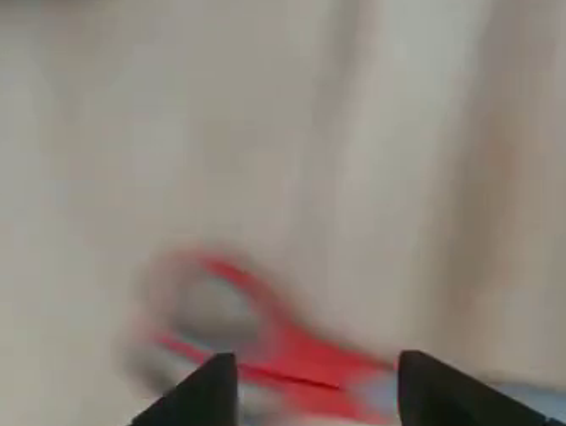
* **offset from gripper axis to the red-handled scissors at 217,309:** Left by 1.1 inches and down by 1.4 inches
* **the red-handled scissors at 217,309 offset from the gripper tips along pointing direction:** 4.4 inches
